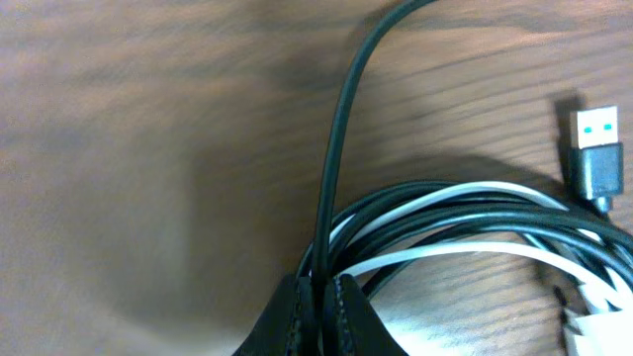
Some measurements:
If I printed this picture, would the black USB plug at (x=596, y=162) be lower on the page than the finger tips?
No.
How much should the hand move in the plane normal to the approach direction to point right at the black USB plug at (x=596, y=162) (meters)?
Right: 0.093 m, up: 0.031 m.
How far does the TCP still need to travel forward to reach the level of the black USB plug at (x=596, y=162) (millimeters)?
26 mm.
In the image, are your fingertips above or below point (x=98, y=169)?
Below.
